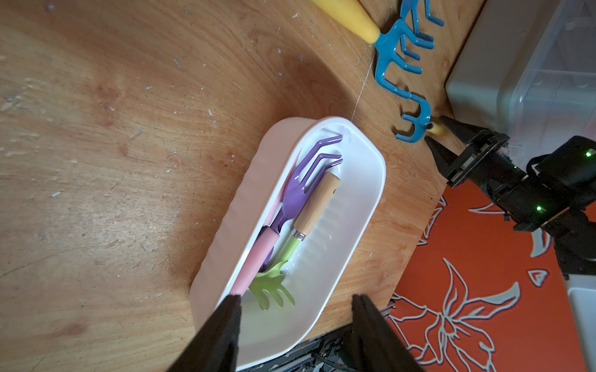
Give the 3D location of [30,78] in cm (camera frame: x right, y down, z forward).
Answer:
(-14.4, -5.4, 11.5)

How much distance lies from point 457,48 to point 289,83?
382 millimetres

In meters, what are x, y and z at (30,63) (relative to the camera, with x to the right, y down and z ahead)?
(-0.142, -0.061, 0.113)

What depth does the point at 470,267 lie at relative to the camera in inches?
26.47

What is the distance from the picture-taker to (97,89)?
133 millimetres

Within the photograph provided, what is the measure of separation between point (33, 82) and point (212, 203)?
0.133 metres

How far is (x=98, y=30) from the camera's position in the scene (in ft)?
0.408

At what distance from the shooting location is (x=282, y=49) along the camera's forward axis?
0.199 meters

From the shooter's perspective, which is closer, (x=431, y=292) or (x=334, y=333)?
(x=334, y=333)

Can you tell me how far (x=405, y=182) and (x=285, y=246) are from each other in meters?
0.321

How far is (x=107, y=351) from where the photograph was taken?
0.654 feet

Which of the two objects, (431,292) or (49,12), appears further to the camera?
(431,292)

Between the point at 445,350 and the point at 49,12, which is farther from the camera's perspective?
the point at 445,350

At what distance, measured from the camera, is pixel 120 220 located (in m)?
0.168

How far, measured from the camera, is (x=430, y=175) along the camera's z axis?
1.846 feet

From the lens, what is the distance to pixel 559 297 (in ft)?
1.801

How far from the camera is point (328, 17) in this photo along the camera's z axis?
0.218 m

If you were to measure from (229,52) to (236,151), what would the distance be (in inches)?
3.02

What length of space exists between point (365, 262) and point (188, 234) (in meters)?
0.401

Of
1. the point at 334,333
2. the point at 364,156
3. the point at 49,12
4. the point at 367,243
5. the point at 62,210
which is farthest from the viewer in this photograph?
the point at 334,333

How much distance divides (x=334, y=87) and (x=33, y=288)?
300 millimetres

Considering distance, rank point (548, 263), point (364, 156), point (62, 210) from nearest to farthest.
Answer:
point (62, 210), point (364, 156), point (548, 263)

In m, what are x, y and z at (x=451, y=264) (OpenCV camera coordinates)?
(0.468, 0.225, 0.706)
